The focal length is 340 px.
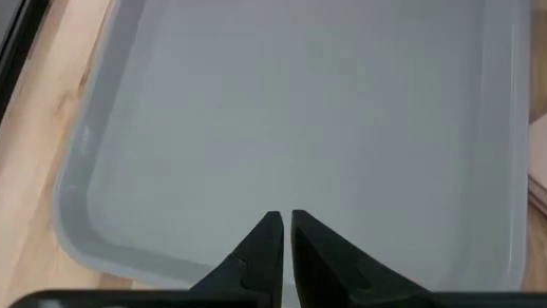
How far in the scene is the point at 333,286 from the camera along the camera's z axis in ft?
0.215

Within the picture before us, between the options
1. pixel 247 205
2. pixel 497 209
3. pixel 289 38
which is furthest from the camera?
pixel 289 38

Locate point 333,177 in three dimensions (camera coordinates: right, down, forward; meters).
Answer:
(0.044, 0.018, 0.258)

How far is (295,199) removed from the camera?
0.261 meters

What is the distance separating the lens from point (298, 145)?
27.6 centimetres

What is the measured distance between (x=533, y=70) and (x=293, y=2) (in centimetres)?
19.9

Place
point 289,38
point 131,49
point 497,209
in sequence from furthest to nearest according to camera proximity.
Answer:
point 131,49, point 289,38, point 497,209

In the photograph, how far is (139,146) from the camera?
0.313 m

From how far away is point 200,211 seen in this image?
10.89 inches

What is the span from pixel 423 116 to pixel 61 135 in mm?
342

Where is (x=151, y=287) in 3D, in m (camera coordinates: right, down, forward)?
(-0.093, 0.101, 0.251)

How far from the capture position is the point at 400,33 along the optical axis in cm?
28.6

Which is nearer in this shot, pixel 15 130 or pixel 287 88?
pixel 287 88

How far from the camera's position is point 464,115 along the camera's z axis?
0.253m

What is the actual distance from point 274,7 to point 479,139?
0.684 feet

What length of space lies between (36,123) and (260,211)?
0.276 m

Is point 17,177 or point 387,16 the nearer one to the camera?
point 387,16

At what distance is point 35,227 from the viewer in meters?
0.315

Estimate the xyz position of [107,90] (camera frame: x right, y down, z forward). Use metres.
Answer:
(-0.171, -0.066, 0.346)

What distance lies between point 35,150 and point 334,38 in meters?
0.320

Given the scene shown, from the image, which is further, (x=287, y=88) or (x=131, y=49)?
(x=131, y=49)

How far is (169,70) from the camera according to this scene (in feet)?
1.095

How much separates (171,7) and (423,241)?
324 millimetres
